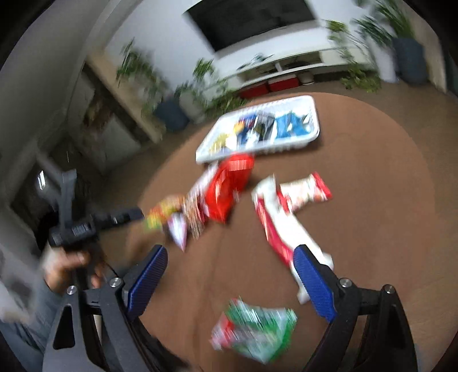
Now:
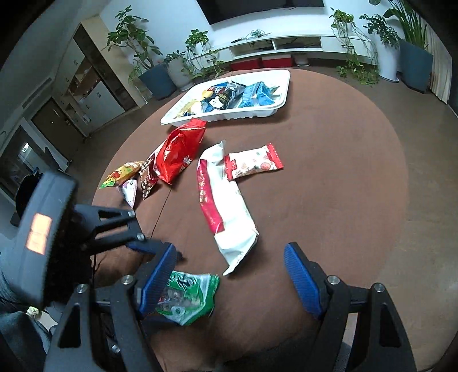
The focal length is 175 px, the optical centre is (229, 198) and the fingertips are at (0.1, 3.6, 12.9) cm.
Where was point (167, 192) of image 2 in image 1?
[221, 231]
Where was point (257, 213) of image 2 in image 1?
[321, 243]
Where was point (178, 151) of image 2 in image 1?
[227, 188]
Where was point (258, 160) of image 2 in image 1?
[310, 193]
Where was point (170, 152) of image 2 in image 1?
[220, 190]
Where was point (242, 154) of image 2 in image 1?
[292, 187]
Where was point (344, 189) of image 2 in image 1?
[387, 210]
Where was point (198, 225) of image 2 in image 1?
[267, 261]
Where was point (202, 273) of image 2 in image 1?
[277, 307]
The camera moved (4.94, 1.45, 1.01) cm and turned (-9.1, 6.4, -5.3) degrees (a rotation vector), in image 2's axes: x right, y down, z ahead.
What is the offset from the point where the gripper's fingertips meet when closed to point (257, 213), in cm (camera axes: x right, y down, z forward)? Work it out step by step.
Match in image 1: (321, 243)
Lens distortion: too large to triangulate
Depth ≈ 18.5 cm
Right of the camera = (x − centre x) × depth / focal length = (257 − 229) × 18.5 / 175 = 3.0 cm
Down from the camera = (y − centre y) × depth / focal length = (213 − 198) × 18.5 / 175 = 1.6 cm
Offset = (right, down, depth) − fingertips = (3.0, 1.6, 18.5) − (0.1, 3.6, 12.9) = (2.9, -2.0, 5.6) cm
Would closing now pinch that exact spot? no
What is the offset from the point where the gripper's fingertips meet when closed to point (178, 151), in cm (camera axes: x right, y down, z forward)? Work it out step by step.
Match in image 1: (227, 188)
Lens distortion: too large to triangulate
Depth ≈ 24.8 cm
Right of the camera ≈ -7.7 cm
Down from the camera ≈ -7.0 cm
Offset = (right, down, depth) − fingertips = (-7.7, -7.0, 24.8) − (0.1, 3.6, 12.9) = (-7.8, -10.6, 11.9) cm
Would closing now pinch that exact spot? no
